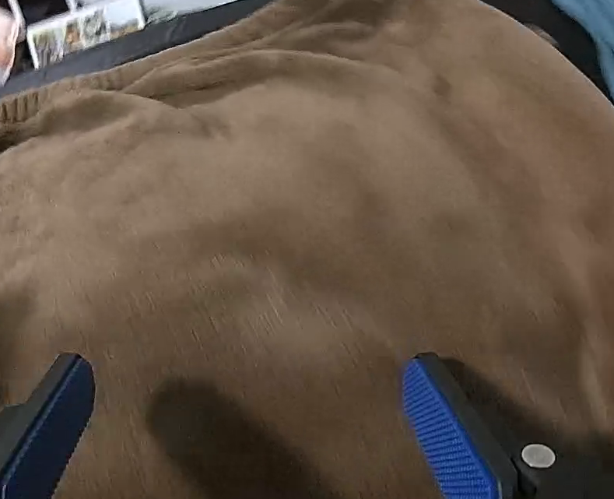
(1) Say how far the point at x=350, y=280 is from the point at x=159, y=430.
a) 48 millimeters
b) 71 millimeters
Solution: b
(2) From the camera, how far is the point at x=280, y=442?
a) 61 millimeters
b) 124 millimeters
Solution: b
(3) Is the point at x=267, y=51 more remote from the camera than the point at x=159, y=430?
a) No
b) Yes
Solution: b
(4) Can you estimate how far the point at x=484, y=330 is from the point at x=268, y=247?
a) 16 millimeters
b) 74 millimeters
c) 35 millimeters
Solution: b
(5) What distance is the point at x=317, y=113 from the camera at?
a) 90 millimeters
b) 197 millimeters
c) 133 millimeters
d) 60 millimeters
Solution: b
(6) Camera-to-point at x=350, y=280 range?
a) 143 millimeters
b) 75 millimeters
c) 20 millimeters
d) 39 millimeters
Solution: a
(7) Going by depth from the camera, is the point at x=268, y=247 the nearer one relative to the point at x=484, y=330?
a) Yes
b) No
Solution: b
